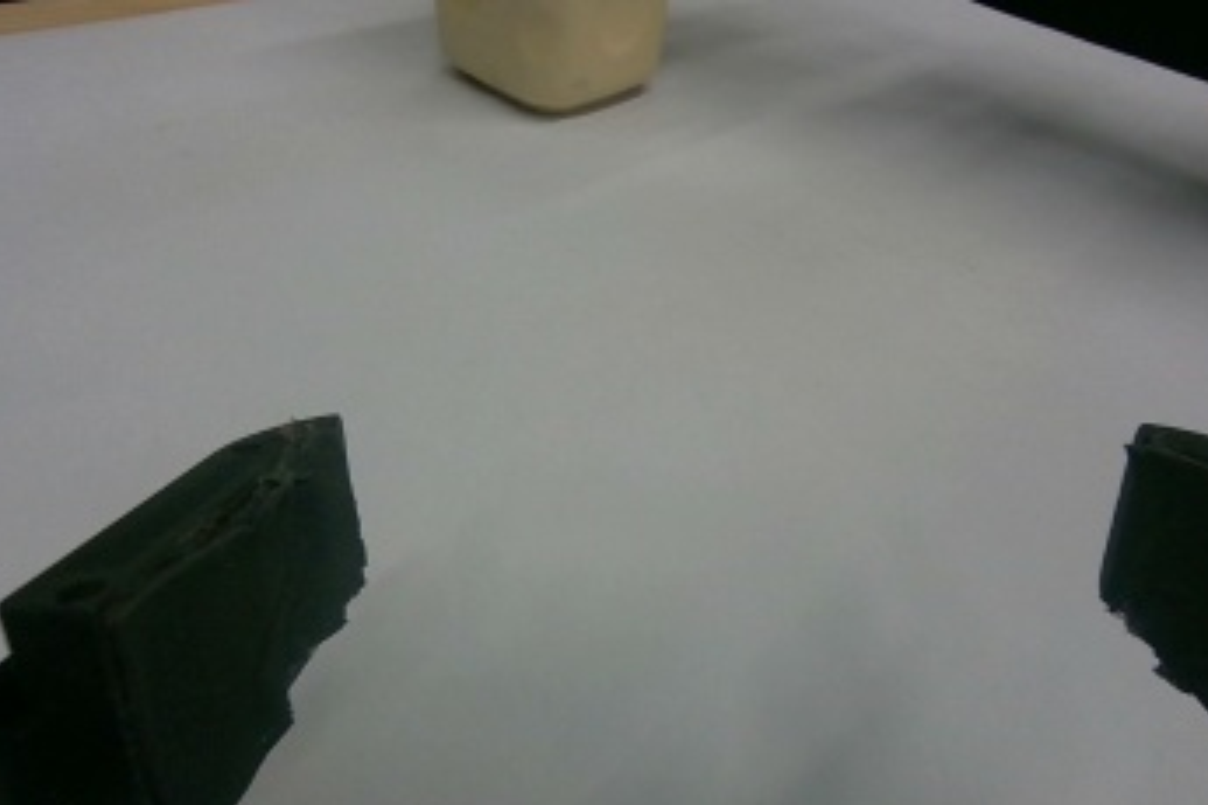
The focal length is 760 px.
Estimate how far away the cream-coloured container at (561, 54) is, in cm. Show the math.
Physical size ~ 9.3 cm
Opposite edges: (449, 56), (660, 56)
Size in the image = 660 - 449 = 211 px
Depth = focal length * physical size / size in the image = 760 * 9.3 / 211 = 33.5 cm
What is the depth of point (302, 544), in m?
0.076
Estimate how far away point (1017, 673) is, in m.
0.168
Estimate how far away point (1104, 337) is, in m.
0.267
